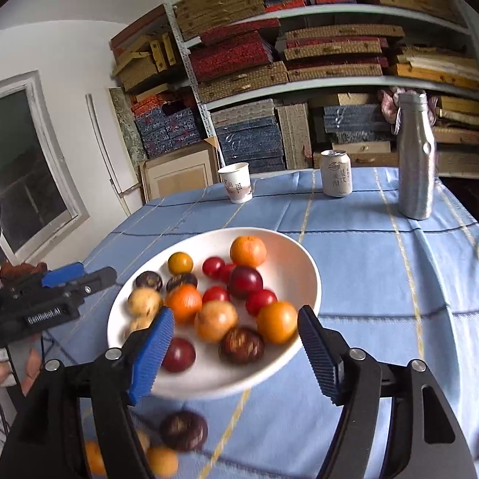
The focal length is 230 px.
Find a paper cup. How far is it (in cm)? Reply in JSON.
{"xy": [237, 182], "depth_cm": 49.7}
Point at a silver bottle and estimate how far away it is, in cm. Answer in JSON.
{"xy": [416, 155], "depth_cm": 24.7}
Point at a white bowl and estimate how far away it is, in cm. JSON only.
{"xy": [294, 258], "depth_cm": 27.0}
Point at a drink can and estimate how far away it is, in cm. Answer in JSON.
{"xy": [337, 173], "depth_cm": 39.3}
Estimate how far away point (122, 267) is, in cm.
42.3
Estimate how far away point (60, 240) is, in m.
1.057
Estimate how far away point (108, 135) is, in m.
1.262
